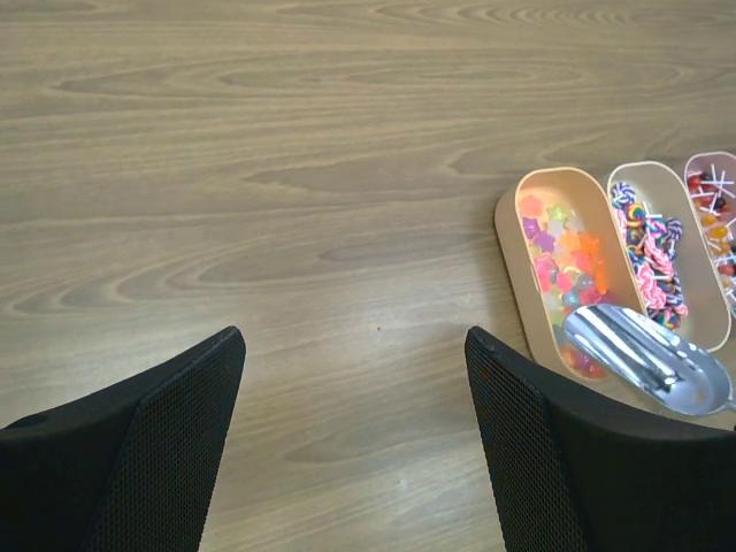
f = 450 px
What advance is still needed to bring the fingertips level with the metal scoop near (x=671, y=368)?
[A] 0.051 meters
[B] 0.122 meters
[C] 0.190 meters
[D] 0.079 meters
D
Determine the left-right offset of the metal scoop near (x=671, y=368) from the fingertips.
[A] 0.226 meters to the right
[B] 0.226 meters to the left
A
